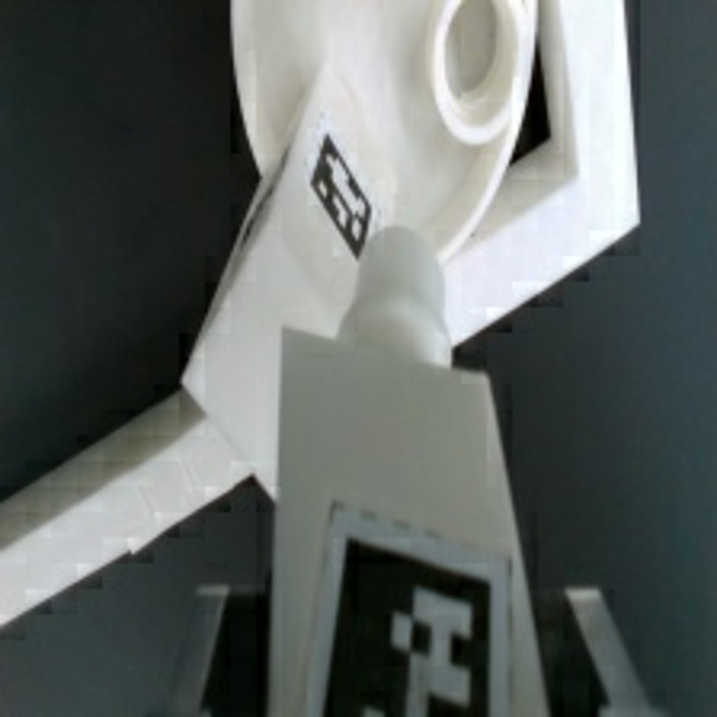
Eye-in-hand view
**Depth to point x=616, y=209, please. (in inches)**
7.4 in

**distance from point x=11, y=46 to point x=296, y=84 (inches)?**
4.4 in

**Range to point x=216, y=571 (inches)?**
10.4 in

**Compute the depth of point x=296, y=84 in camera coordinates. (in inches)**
7.6 in

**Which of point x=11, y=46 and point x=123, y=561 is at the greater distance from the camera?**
point x=123, y=561

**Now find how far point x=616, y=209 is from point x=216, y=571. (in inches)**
8.2 in

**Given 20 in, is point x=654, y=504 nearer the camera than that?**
yes

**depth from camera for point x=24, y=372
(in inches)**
9.2 in

